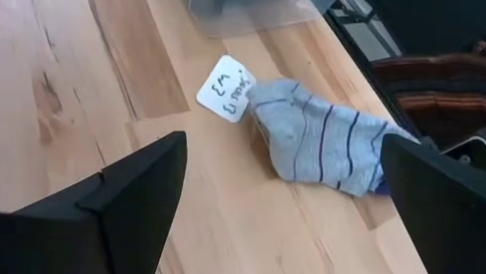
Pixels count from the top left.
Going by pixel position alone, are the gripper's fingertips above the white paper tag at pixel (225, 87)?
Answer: no
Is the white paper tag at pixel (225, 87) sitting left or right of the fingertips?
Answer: left
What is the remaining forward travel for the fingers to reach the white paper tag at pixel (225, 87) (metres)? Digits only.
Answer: 0.149
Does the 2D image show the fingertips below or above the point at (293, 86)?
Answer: below
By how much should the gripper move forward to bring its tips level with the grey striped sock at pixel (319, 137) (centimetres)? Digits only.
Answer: 12.6
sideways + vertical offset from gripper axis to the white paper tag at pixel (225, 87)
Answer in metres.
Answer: left by 0.036 and down by 0.025
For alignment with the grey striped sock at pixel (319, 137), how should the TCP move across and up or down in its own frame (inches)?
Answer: right by 1.5 and down by 2.3
